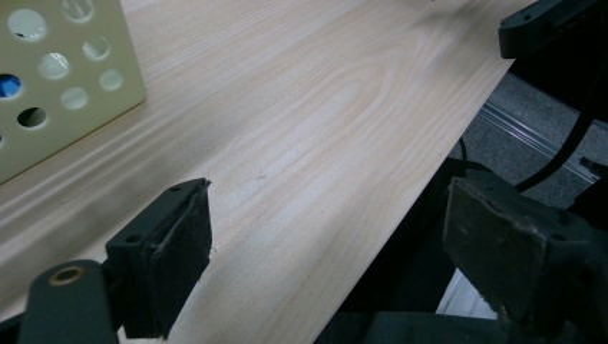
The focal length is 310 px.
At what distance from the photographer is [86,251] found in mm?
110

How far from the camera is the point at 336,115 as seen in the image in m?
0.16

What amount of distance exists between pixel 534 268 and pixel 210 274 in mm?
97

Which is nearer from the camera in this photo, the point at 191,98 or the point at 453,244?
the point at 453,244

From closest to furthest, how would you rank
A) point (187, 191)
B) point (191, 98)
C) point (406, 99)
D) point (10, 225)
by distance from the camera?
point (187, 191)
point (10, 225)
point (191, 98)
point (406, 99)

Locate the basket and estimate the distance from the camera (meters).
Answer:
(58,79), 0.106 meters

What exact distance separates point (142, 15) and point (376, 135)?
0.499 ft

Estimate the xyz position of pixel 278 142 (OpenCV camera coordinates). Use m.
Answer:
(-0.012, -0.014, 0.149)

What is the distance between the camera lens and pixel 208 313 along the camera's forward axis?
0.11 metres

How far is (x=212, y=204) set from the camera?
12.7cm

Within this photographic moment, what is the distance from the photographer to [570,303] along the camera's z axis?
60mm

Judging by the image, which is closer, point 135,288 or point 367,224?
point 135,288

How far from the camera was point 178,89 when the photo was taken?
156mm

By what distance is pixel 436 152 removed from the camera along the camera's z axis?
161mm

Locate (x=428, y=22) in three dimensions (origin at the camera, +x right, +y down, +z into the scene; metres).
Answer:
(0.090, -0.109, 0.225)

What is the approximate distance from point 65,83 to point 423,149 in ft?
0.51

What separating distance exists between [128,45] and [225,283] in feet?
0.32

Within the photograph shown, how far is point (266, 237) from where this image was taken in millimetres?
123
